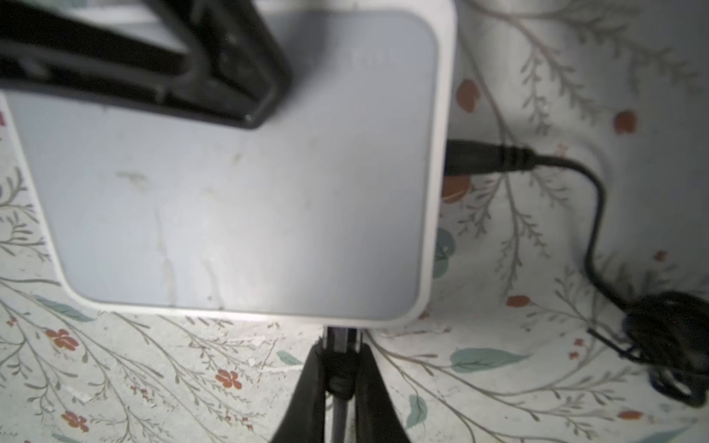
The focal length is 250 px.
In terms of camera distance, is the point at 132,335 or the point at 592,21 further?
the point at 132,335

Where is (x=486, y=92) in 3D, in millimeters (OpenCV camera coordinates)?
(41, -32, 70)

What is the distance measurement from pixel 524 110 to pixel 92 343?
0.209 m

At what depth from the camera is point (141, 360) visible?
129mm

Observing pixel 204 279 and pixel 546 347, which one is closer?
pixel 204 279

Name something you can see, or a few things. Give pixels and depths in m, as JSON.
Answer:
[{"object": "switch", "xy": [246, 184], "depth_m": 0.060}, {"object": "plug", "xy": [339, 345], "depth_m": 0.080}]

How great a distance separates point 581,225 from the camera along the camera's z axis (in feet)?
0.267

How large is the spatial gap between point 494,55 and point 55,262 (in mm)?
136

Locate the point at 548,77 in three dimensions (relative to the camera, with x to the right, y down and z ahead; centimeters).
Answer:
(5.6, -3.5, 6.7)

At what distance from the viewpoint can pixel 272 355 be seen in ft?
0.389

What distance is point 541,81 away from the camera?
6.7cm

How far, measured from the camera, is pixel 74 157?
0.062 meters

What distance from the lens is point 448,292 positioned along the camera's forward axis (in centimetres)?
9.6

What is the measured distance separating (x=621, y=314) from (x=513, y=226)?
0.185 feet

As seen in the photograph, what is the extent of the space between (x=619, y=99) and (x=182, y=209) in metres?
0.119

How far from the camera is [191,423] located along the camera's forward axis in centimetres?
14.7

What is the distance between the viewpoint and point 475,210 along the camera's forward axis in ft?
0.272
